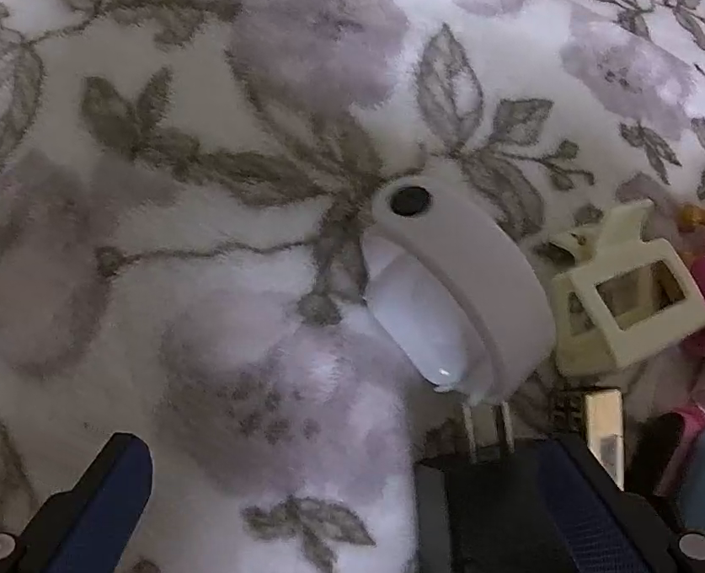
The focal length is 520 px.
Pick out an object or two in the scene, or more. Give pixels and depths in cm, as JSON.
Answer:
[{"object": "black plug adapter", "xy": [493, 549], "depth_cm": 11.7}, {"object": "white night light", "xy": [455, 292], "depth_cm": 10.8}]

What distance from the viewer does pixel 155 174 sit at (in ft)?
0.460

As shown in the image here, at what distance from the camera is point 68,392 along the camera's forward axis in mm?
125

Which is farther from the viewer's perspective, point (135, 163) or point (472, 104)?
point (472, 104)

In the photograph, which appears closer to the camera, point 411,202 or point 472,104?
point 411,202

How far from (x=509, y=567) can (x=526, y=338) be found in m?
0.062

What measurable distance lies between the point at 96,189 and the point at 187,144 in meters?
0.030

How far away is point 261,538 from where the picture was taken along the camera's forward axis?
13.1 cm

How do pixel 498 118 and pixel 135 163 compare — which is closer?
pixel 135 163

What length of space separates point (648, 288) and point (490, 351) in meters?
0.083

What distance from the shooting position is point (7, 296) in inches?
4.89

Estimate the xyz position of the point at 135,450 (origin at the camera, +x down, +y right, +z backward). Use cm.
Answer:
(3.5, -4.7, -10.1)

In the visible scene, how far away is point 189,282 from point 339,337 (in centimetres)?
4.4

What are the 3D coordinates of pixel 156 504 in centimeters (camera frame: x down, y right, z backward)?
(6.0, -5.4, -12.6)

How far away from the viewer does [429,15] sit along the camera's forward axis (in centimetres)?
17.2

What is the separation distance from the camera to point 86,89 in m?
0.139

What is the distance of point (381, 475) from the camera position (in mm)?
141

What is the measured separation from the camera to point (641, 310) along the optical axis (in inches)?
5.99
